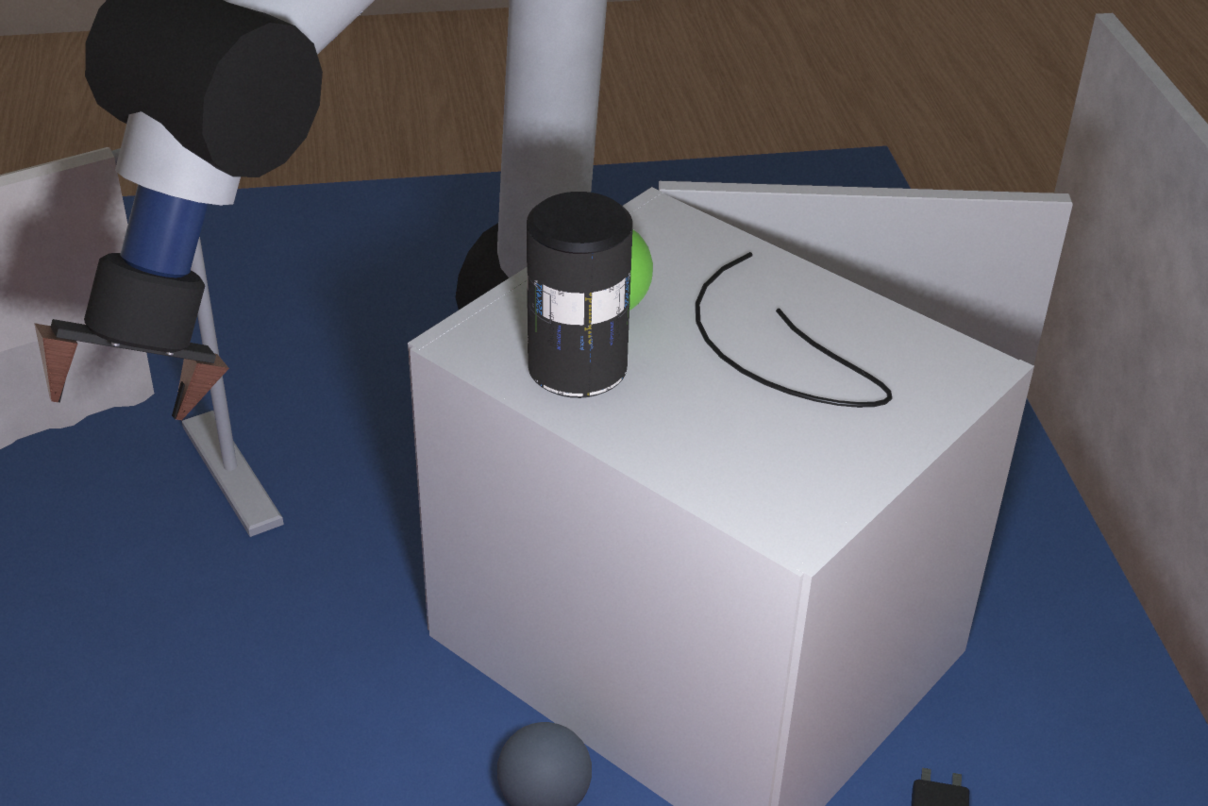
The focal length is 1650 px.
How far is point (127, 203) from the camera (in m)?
1.76
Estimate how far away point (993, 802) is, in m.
1.18
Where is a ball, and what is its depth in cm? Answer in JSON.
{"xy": [545, 766], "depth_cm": 112.5}
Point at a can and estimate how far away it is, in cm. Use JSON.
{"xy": [578, 293], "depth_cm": 101.6}
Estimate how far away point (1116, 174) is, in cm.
180.9
